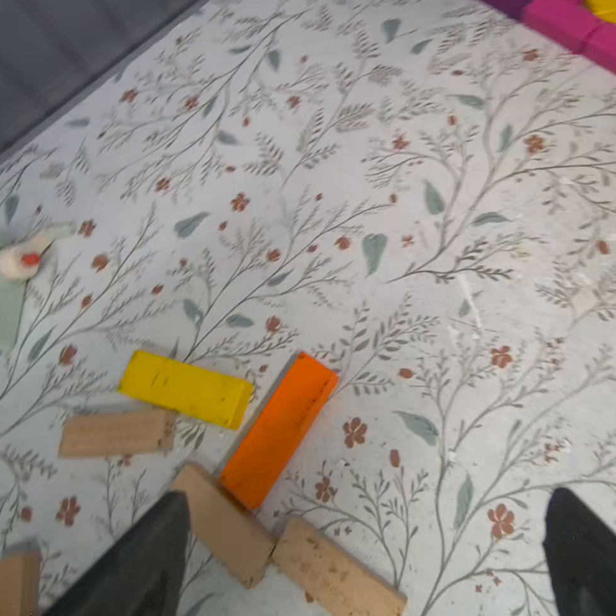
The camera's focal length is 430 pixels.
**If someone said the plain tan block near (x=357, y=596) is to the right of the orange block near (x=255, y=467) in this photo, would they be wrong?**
no

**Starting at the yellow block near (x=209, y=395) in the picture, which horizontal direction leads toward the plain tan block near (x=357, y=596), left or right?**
right

